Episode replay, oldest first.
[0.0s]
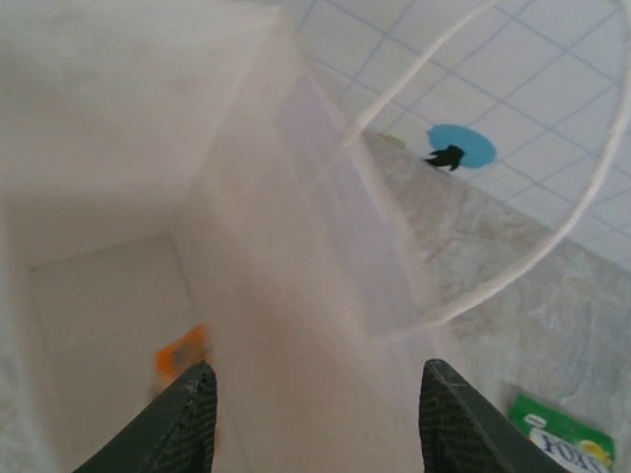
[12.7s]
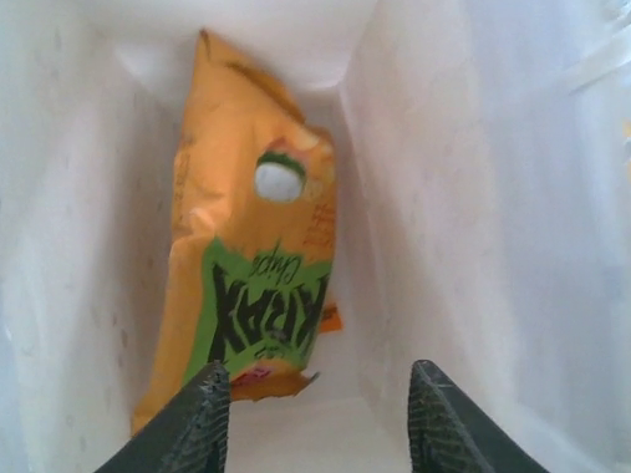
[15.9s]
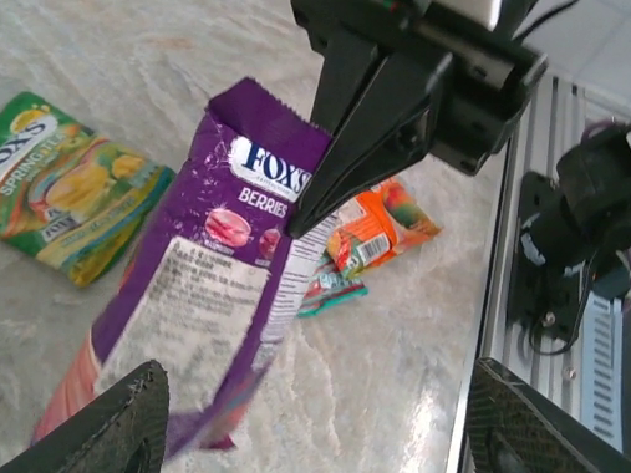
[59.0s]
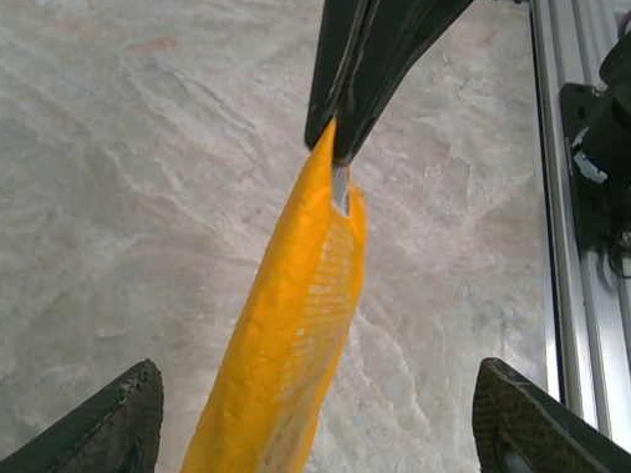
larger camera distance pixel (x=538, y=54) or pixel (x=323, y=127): pixel (x=538, y=54)
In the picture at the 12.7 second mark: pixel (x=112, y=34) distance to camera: 186 mm
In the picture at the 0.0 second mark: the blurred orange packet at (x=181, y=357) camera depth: 361 mm
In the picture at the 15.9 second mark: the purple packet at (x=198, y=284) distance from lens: 160 mm
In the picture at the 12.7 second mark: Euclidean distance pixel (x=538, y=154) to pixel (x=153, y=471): 364 mm
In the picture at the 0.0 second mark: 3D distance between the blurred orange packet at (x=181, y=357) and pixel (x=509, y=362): 353 mm
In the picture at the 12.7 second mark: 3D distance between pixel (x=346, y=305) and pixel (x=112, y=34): 222 mm
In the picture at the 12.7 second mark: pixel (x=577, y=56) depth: 364 mm
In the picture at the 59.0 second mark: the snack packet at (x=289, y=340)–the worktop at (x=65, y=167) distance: 404 mm
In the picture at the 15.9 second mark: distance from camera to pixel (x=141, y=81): 506 mm
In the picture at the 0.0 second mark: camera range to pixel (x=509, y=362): 528 mm
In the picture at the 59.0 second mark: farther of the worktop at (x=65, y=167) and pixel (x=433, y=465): the worktop at (x=65, y=167)
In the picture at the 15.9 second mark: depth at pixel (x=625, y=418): 441 mm
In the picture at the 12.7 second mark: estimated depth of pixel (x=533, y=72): 361 mm
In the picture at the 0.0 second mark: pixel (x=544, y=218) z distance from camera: 656 mm
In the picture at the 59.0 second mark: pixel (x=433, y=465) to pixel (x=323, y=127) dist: 295 mm
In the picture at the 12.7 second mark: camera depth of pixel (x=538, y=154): 361 mm
